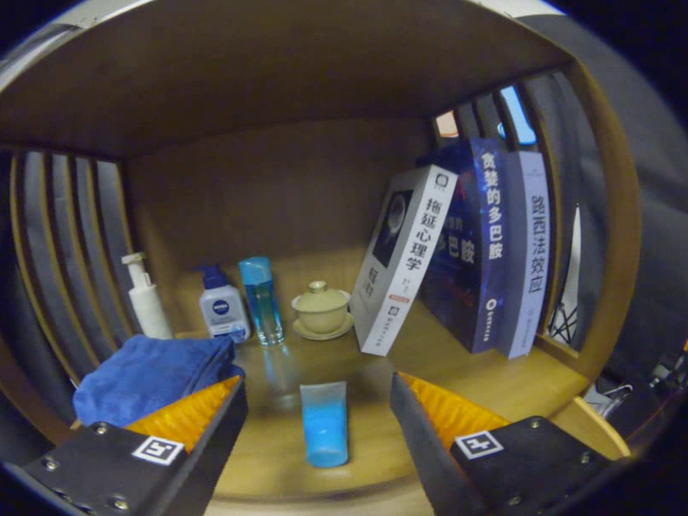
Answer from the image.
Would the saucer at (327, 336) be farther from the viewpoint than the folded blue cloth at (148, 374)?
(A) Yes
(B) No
A
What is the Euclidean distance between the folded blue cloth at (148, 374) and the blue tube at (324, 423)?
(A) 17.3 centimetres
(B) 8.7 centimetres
A
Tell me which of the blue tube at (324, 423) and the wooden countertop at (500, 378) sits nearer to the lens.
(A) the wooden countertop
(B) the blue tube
B
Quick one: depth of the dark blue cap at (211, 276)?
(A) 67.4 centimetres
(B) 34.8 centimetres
B
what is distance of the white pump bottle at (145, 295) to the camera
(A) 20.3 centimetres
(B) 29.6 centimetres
B
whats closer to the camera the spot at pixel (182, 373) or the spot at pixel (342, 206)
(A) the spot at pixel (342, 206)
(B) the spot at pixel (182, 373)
B
